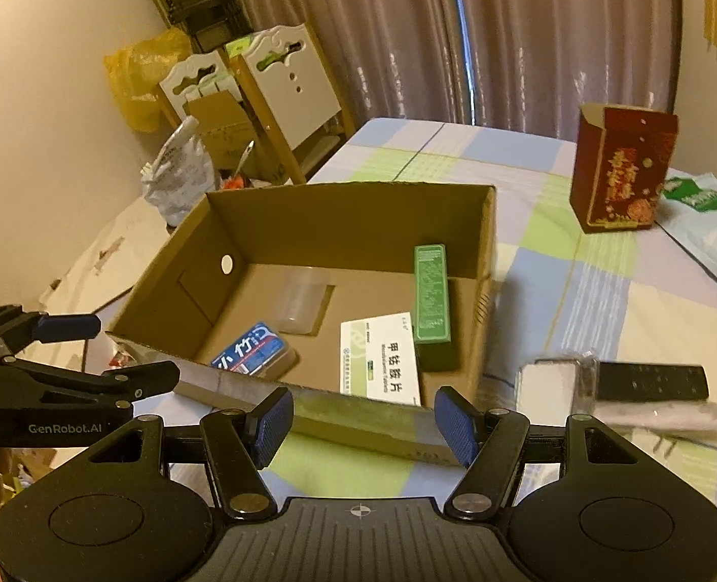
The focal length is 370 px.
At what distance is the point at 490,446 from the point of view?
0.075 meters

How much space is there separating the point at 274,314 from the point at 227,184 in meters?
0.814

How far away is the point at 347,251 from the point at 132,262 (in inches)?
41.22

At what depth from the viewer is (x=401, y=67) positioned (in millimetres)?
1396

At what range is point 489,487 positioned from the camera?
0.197ft

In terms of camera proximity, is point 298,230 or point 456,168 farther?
point 456,168

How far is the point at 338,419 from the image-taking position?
25.1 cm

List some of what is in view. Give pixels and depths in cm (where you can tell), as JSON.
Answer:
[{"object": "checked tablecloth", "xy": [600, 298], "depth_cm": 34.6}, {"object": "small clear packet", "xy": [554, 384]}]

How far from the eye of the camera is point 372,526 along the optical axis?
0.051 metres

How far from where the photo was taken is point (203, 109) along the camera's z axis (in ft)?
3.459

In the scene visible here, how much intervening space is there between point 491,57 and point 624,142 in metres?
1.171

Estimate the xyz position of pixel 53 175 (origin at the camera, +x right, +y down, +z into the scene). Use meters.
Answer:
(-1.212, -0.474, 1.092)

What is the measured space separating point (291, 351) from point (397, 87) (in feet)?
4.809

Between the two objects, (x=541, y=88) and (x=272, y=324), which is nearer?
(x=272, y=324)

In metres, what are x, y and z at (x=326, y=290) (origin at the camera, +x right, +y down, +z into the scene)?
(-0.038, -0.001, 0.447)

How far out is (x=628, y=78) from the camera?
92.0cm

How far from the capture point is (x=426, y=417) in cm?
20.4

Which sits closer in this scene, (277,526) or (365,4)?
(277,526)
